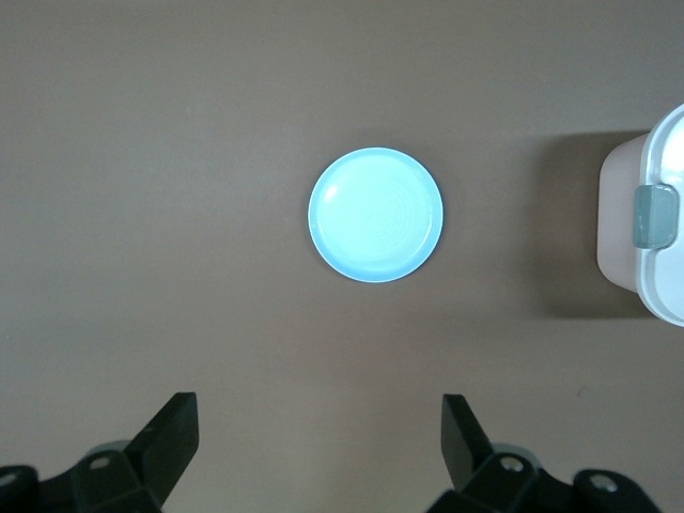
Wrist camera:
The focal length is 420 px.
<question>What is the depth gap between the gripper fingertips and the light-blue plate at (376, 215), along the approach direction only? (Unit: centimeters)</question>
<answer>Roughly 43.0 centimeters</answer>
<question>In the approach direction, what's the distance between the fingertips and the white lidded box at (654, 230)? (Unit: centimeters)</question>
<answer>Roughly 26.0 centimeters</answer>
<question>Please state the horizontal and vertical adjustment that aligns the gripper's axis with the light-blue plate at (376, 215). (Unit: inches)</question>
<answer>Right 2.1 inches, then up 3.5 inches</answer>
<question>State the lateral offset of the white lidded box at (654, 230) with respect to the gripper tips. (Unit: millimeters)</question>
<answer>Right 324 millimeters</answer>
